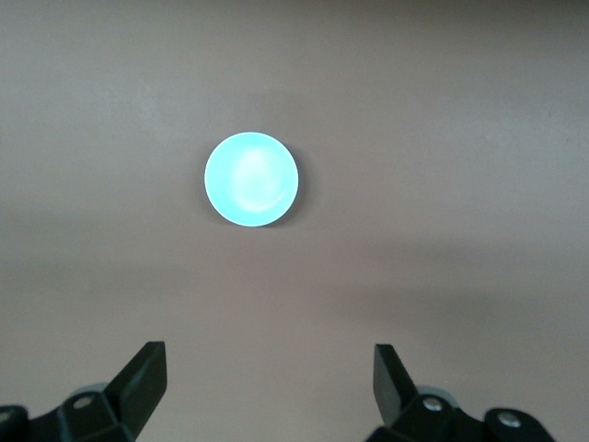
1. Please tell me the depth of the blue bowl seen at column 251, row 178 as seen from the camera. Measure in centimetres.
49 centimetres, roughly.
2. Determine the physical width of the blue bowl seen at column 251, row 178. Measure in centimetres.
Close to 12 centimetres.
